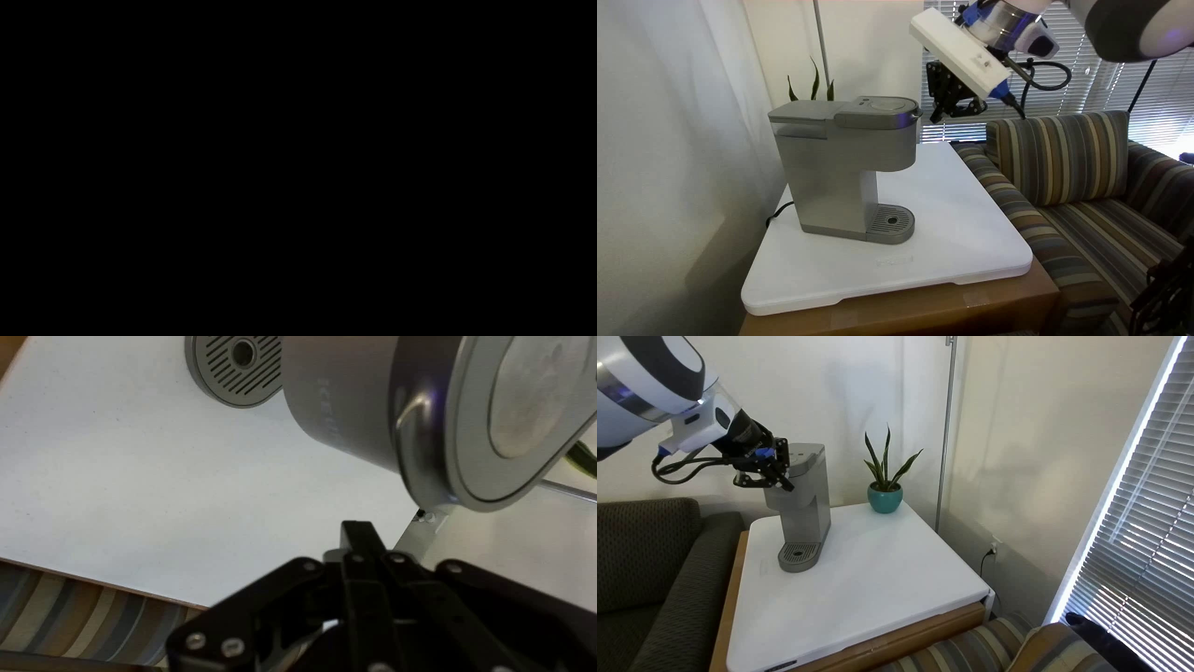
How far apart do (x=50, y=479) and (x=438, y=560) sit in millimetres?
1020

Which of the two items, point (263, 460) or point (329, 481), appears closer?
point (263, 460)

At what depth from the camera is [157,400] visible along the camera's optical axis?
0.351 m

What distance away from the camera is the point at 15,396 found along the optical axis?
0.290 metres

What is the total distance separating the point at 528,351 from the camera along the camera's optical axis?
11.9cm

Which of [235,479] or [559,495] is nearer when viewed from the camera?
[235,479]

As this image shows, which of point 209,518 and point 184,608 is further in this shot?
point 184,608

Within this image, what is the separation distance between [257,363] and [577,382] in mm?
296

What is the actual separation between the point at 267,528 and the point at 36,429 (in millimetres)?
286

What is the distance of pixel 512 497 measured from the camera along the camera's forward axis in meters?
0.156

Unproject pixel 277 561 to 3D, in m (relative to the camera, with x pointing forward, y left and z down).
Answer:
(0.534, 0.033, 0.087)

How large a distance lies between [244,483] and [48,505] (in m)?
0.209

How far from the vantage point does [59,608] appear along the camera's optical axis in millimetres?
433

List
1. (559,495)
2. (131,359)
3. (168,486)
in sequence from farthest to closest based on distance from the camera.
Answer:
(559,495)
(168,486)
(131,359)

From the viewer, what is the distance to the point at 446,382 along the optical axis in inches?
4.19

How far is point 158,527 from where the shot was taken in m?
0.406

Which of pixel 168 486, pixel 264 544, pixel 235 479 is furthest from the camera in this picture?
pixel 264 544

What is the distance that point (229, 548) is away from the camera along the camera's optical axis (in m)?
0.473

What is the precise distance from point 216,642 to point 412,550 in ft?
3.693

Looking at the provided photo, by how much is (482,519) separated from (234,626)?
1.085 metres

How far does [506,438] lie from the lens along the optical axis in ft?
0.437

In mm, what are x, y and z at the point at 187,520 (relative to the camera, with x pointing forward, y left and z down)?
(422, 137, 18)

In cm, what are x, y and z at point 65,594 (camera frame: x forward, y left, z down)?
(43.4, 29.4, 11.3)
